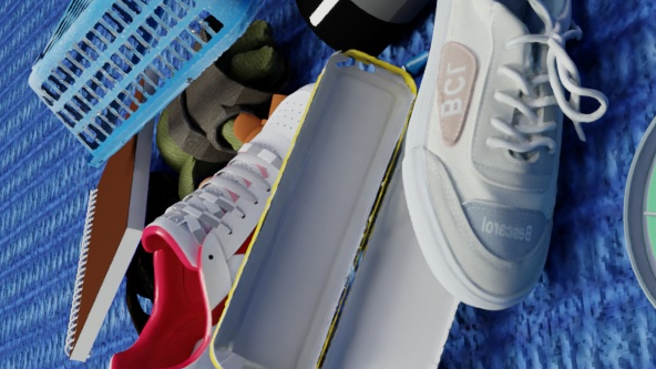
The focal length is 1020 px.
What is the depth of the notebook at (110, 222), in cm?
90.4
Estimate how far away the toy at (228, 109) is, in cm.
86.0
